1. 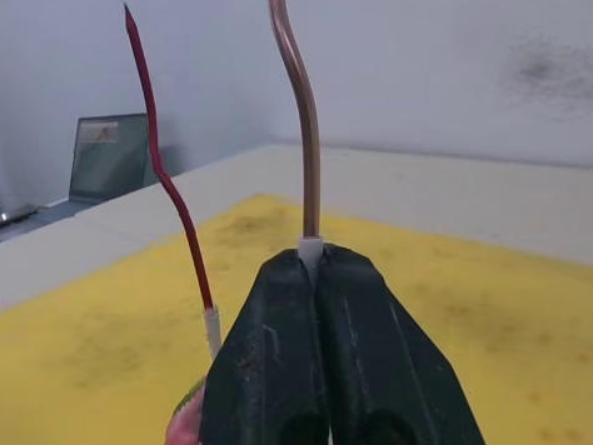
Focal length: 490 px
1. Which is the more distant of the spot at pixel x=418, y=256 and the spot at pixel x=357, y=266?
The spot at pixel x=418, y=256
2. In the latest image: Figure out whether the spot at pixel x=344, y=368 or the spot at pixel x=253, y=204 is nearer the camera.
The spot at pixel x=344, y=368
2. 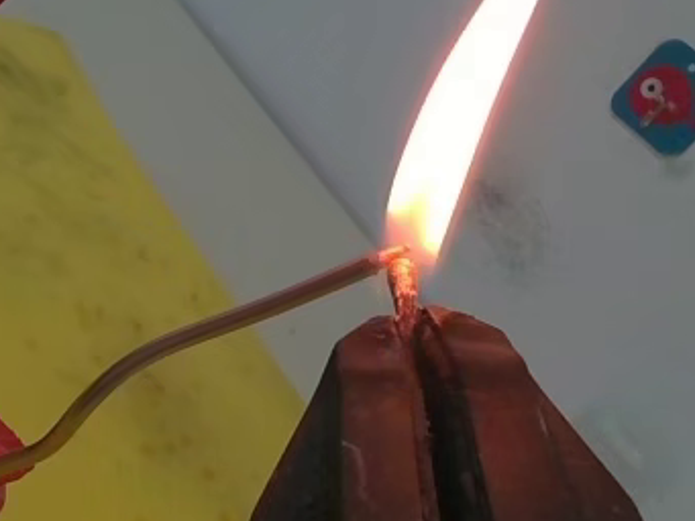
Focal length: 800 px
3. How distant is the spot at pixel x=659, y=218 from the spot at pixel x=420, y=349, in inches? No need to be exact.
22in
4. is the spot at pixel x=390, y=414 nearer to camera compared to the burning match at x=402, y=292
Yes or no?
Yes
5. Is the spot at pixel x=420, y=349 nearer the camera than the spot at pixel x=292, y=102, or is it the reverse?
The spot at pixel x=420, y=349
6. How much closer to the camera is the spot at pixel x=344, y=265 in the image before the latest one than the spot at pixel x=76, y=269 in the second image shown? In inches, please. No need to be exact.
12in
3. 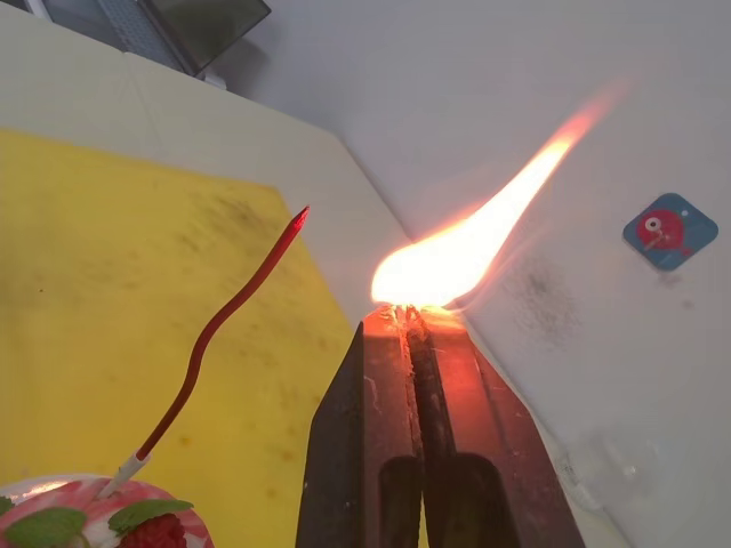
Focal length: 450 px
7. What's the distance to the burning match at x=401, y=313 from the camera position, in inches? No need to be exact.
4in
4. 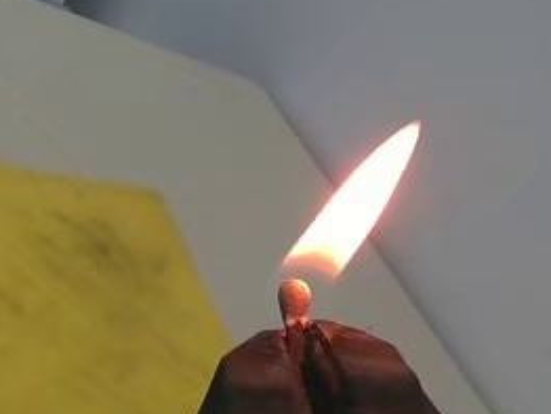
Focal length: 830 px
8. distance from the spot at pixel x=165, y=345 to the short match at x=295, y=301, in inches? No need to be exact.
13in
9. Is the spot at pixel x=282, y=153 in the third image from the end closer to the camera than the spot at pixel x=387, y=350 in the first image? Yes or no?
No
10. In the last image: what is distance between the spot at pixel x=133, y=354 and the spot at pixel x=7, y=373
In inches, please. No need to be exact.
3in
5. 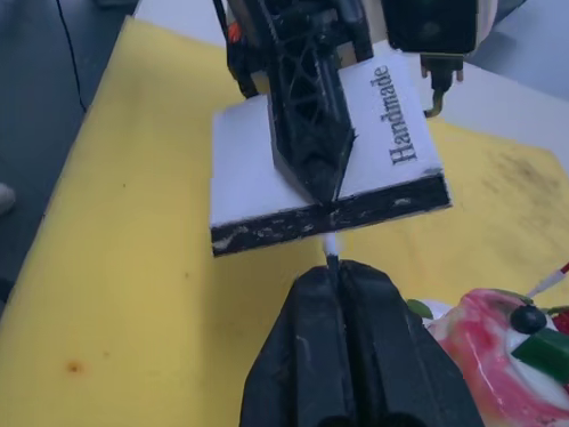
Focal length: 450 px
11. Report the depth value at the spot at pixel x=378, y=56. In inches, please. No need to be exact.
7in
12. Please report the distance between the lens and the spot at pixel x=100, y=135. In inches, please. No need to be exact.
12in
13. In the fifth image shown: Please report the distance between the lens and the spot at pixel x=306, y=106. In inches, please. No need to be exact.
7in
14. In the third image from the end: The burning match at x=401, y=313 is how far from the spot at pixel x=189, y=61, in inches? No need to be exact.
43in
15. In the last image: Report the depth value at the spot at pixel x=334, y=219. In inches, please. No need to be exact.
6in
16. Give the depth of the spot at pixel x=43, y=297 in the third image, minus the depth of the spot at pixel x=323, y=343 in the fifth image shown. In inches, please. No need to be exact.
7in
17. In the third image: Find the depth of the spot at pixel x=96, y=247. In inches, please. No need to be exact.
12in
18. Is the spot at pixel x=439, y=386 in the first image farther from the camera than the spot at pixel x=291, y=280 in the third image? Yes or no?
No
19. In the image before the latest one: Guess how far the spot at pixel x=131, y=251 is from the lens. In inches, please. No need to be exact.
18in
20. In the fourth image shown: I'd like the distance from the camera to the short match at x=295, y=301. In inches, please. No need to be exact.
4in
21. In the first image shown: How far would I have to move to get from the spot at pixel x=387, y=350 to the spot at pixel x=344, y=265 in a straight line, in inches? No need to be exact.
1in
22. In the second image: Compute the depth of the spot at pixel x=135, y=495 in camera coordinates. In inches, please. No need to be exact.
12in
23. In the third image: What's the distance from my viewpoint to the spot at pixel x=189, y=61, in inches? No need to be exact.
39in
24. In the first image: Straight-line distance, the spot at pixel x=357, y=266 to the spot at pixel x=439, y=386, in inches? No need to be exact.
1in
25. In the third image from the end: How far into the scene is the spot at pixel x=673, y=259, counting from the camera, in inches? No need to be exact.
20in
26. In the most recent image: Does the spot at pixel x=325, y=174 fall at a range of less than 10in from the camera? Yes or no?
Yes
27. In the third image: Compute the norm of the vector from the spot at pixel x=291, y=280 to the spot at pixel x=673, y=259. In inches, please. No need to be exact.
17in
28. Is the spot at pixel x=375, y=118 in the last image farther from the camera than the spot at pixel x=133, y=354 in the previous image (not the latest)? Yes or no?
No
